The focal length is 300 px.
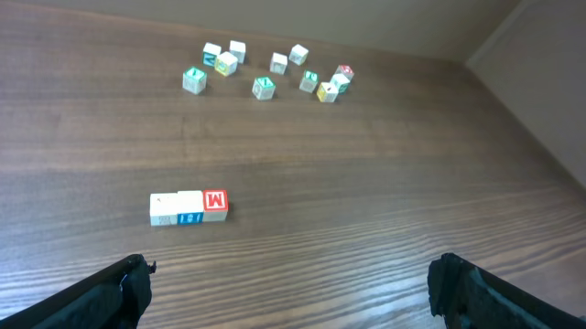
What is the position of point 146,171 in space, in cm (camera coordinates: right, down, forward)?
(-20.2, 0.8, 40.5)

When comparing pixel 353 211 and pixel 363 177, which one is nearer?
pixel 353 211

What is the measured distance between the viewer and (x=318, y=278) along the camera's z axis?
15.42 inches

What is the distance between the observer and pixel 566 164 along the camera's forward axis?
0.804 meters

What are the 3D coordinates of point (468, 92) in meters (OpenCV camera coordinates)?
(0.530, -0.220, 0.894)

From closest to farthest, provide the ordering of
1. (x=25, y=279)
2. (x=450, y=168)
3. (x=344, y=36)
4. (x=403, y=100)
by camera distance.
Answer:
1. (x=25, y=279)
2. (x=450, y=168)
3. (x=403, y=100)
4. (x=344, y=36)

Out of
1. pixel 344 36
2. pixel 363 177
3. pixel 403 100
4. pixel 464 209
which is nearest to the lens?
pixel 363 177

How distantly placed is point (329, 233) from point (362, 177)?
0.457 feet

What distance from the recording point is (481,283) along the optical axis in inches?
2.88

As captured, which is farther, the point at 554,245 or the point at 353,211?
the point at 554,245

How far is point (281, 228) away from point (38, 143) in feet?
1.102

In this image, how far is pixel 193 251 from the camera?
361mm

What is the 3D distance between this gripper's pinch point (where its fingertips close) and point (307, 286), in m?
0.311

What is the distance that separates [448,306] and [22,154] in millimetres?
476

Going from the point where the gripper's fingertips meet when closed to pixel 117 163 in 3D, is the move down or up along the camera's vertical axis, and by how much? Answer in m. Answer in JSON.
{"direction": "up", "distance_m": 0.037}

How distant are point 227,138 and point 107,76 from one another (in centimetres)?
22.3

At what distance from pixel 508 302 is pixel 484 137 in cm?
83.2

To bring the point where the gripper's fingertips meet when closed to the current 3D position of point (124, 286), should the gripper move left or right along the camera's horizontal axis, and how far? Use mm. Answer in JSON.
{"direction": "left", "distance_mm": 46}

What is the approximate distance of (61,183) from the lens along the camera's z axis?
35.9 cm

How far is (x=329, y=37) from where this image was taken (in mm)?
782

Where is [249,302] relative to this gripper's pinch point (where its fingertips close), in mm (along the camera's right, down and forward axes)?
(-51, 129, 252)

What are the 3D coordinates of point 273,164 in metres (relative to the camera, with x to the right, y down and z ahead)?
(-0.033, 0.000, 0.482)

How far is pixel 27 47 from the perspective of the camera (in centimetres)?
46.6

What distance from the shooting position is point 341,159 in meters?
0.541

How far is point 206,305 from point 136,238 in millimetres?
115

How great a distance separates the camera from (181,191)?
1.324 ft

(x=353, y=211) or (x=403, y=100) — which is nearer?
(x=353, y=211)
